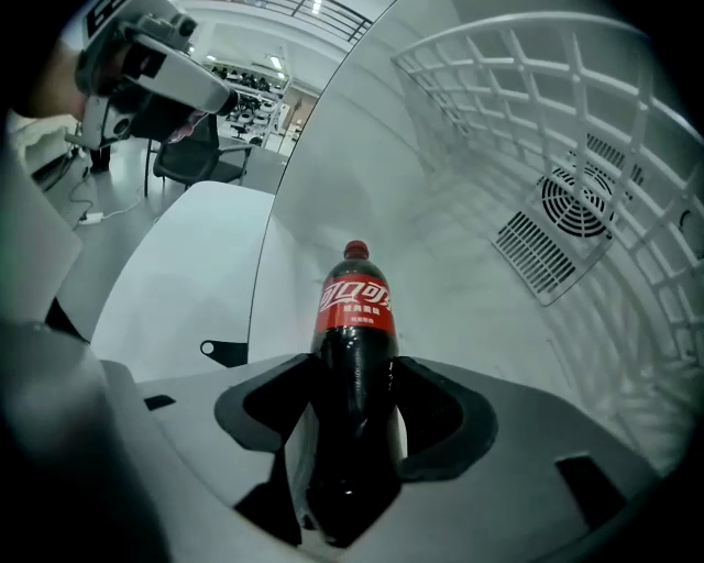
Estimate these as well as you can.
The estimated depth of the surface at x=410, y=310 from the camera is 23.6 centimeters.
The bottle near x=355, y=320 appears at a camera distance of 11.0 centimeters.
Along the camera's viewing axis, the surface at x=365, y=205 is 23.8 centimeters out.
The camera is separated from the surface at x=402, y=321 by 24.2 centimeters.
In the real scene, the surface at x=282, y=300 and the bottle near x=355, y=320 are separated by 8.7 centimeters, point to point.
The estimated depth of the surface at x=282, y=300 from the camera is 15.8 centimeters.
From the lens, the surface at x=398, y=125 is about 16.0 centimeters away.
